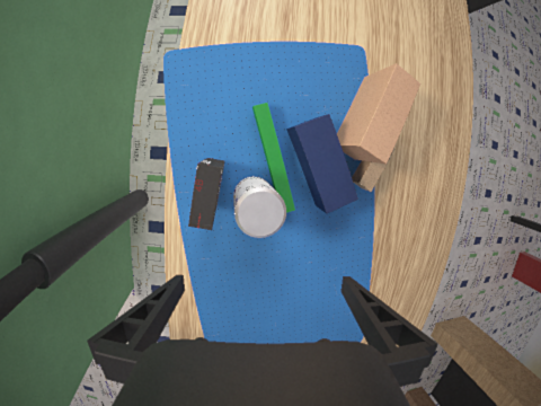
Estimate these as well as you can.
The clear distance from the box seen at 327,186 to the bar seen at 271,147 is 2 cm.
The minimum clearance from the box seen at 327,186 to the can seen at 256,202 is 6 cm.
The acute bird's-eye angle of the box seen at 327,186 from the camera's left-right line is 68°.
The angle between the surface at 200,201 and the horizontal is 0°.
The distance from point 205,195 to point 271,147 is 16 cm.
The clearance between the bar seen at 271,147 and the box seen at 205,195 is 7 cm.
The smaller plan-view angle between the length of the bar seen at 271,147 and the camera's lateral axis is 75°.
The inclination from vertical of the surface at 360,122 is 0°.
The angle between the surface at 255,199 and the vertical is 89°.
